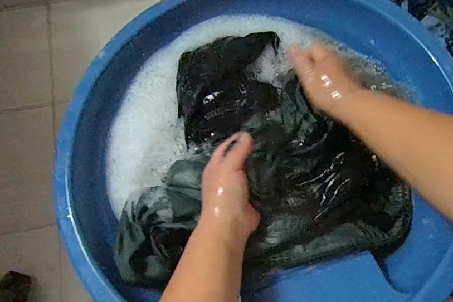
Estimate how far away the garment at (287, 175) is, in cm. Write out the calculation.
Edges: (122, 207), (412, 205)
True span ≈ 36.4 cm
Apparent span = √((412 − 122)² + (207 − 205)²) = 290 px
Focal length ≈ 330 px
Depth = focal length × true span / apparent span = 330 × 36.4 / 290 = 41.4 cm
